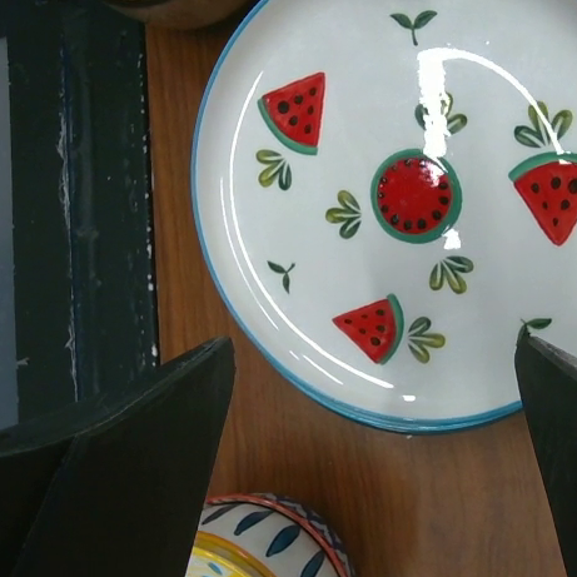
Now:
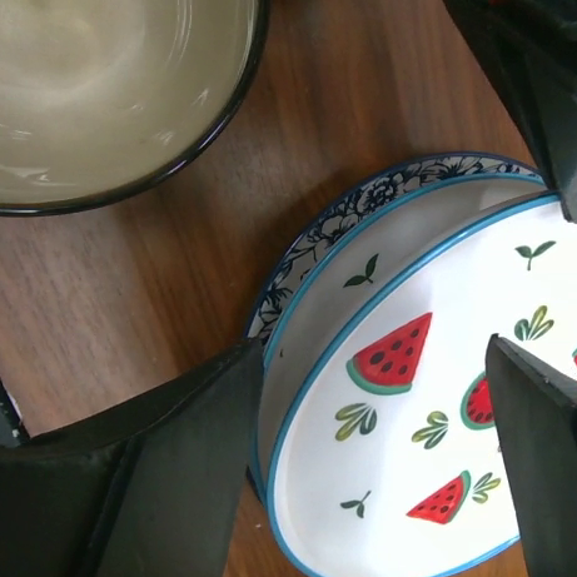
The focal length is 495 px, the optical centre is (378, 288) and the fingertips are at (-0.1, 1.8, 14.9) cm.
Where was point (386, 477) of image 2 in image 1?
[306, 254]
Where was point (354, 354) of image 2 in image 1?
[262, 95]
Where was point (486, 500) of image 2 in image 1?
[427, 360]
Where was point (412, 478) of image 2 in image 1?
[332, 271]
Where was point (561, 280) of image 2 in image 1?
[463, 63]
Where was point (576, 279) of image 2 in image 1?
[484, 65]
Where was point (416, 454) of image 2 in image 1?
[332, 239]
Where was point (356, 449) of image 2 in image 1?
[276, 204]
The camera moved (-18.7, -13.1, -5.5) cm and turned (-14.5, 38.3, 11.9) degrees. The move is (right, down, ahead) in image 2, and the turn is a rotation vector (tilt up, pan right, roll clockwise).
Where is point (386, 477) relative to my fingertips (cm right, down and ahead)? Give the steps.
In image 1: (306, 254)
Lens distortion: small
Without the rotation = (306, 254) rotated by (14.5, -38.3, -11.9) degrees = (-194, 144)
Disparity in x = -194 - 386 = -580 px
Pixels from centre = -194 - 378 = -572 px
Depth = (focal length × move right - pixels from centre × move ahead) / disparity = (495 × (-18.7) - (-572) × (-5.5)) / (-580) = (-9256.5 - 3146) / (-580) = -12402.5 / (-580) = 21.4 cm
Right of the camera = (x - centre x) × depth / focal length = (386 - 378) × 21.4 / 495 = 0.3 cm
Down from the camera = (y - centre y) × depth / focal length = (477 - 288) × 21.4 / 495 = 8.2 cm
From the fingertips = (right, down, depth) - fingertips = (0.3, 8.2, 21.4) - (-0.1, 1.8, 14.9) = (0.4, 6.4, 6.5) cm
If I closed now, would that point be between the fingertips? no
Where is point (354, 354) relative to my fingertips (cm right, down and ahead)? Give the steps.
In image 1: (262, 95)
Lens distortion: small
Without the rotation = (262, 95) rotated by (14.5, -38.3, -11.9) degrees = (-462, -175)
Disparity in x = -462 - 354 = -816 px
Pixels from centre = -462 - 378 = -840 px
Depth = (focal length × move right - pixels from centre × move ahead) / disparity = (495 × (-18.7) - (-840) × (-5.5)) / (-816) = (-9256.5 - 4620) / (-816) = -13876.5 / (-816) = 17.0 cm
Right of the camera = (x - centre x) × depth / focal length = (354 - 378) × 17.0 / 495 = -0.8 cm
Down from the camera = (y - centre y) × depth / focal length = (354 - 288) × 17.0 / 495 = 2.3 cm
From the fingertips = (right, down, depth) - fingertips = (-0.8, 2.3, 17.0) - (-0.1, 1.8, 14.9) = (-0.7, 0.5, 2.1) cm
If I closed now, would that point be between the fingertips? no
